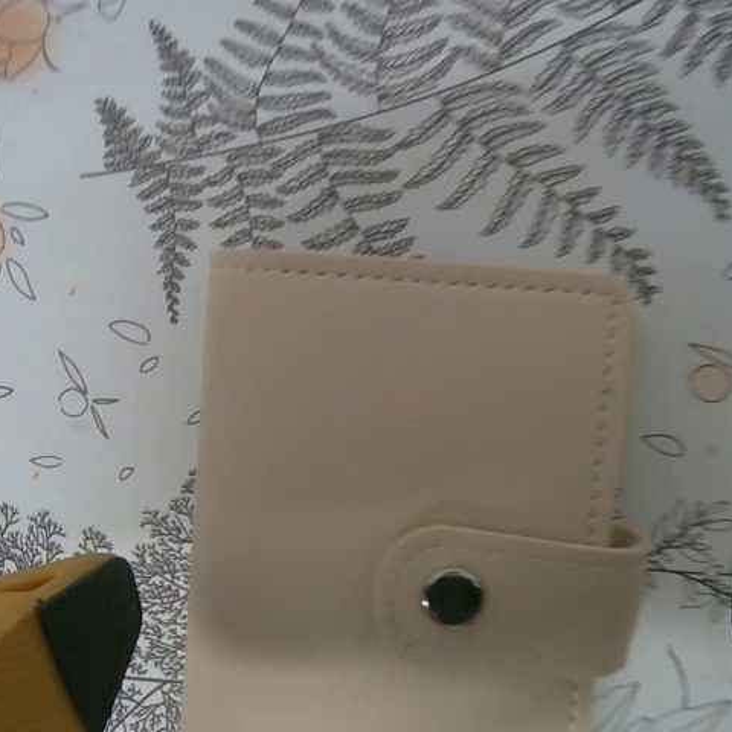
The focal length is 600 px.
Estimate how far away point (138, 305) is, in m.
0.13
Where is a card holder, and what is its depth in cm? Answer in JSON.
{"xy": [403, 443], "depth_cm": 9.5}
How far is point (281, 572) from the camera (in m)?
0.10
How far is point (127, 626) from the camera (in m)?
0.09
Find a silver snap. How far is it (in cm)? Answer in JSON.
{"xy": [455, 597], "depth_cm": 9.3}
